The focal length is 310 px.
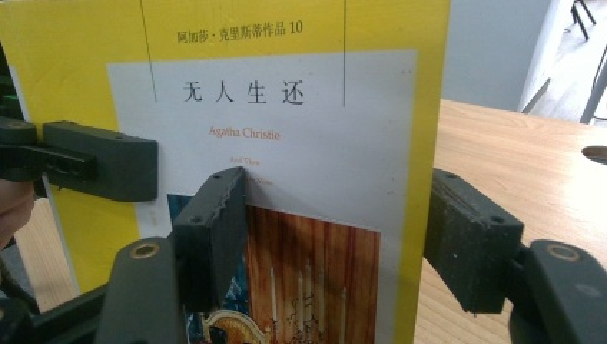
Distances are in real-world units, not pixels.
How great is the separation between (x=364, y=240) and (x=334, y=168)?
0.021 meters

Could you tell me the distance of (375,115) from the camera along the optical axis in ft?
0.248

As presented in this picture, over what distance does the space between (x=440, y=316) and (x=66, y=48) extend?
254mm

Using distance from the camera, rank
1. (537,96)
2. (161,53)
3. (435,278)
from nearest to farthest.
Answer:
(161,53), (435,278), (537,96)

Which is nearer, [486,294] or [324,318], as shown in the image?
[486,294]

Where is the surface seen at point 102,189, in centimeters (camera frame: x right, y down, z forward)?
(-7.0, 0.6, 10.8)

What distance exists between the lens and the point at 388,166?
7.8cm

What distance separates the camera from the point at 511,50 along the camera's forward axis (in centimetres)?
150.6

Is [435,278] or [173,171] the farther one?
[435,278]

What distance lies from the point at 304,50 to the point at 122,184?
0.077 meters

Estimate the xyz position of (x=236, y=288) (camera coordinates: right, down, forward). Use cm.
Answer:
(-2.2, 3.9, 10.4)

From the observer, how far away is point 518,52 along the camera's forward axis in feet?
4.896

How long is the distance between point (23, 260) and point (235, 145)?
1.125 ft

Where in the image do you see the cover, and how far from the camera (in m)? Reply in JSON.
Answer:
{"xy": [287, 129], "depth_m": 0.084}

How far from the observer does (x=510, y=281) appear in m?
0.066

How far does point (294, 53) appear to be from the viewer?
78 mm

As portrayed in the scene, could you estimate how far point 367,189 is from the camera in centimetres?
8.1

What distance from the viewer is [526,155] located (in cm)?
37.8
